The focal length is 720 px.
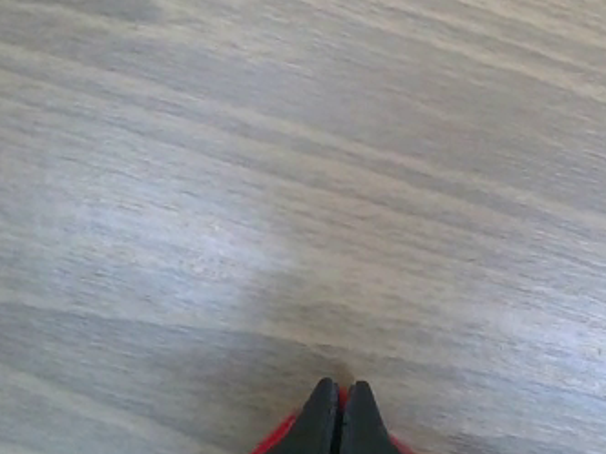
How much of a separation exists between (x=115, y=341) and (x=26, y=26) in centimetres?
6.6

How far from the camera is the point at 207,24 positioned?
15.3 centimetres

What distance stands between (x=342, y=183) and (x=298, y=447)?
6.4cm

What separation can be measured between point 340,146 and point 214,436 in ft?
0.221

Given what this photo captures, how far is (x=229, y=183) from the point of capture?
152 mm

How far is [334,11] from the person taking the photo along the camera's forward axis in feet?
0.498

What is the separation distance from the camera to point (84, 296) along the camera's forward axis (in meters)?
0.153

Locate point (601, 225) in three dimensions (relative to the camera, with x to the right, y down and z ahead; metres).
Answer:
(0.064, -0.001, 0.150)

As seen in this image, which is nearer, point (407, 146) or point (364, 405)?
point (364, 405)

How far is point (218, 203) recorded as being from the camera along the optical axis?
152 millimetres

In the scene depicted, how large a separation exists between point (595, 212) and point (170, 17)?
9.7 cm

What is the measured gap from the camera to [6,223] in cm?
15.4

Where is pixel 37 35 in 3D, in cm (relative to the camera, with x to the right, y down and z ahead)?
(-5.3, -3.8, 15.4)

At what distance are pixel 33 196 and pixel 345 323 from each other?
69mm

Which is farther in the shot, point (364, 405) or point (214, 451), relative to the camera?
point (214, 451)

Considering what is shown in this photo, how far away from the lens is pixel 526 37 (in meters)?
0.150

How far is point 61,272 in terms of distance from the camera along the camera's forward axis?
153 mm

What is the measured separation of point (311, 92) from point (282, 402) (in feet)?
0.215

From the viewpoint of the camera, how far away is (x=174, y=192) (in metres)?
0.153

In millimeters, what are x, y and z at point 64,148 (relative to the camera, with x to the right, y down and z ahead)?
(-48, -16, 153)
